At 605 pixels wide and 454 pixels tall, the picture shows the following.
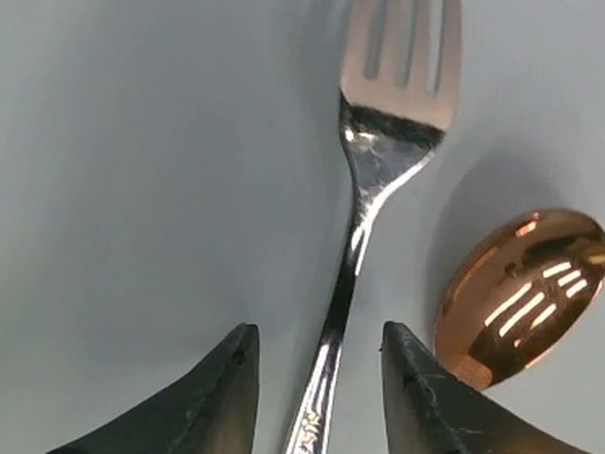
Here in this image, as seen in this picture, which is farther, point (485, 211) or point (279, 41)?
point (485, 211)

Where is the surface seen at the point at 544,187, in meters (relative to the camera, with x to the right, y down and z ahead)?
(0.061, -0.010, 0.159)

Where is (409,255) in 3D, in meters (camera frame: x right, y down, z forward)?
(0.026, 0.007, 0.152)

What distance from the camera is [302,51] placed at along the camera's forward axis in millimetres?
136

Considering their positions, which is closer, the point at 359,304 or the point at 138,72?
the point at 138,72

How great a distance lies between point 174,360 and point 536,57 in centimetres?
11.0

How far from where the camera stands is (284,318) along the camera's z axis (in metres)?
0.15

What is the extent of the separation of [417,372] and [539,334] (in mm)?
52

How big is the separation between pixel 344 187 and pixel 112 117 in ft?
0.17

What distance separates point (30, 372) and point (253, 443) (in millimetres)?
53

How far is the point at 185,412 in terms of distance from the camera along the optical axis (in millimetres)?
92

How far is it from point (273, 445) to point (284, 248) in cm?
4.9

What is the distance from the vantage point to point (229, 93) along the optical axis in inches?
5.29

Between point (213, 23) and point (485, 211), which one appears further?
point (485, 211)

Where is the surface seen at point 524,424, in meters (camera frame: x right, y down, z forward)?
(0.031, 0.028, 0.087)

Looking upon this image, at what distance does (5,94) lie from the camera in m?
0.12

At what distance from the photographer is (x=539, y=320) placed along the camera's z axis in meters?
0.15

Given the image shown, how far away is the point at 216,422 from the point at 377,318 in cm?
6.8

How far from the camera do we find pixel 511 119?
152 mm

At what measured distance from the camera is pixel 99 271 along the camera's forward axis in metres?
0.13

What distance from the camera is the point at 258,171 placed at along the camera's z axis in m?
0.14
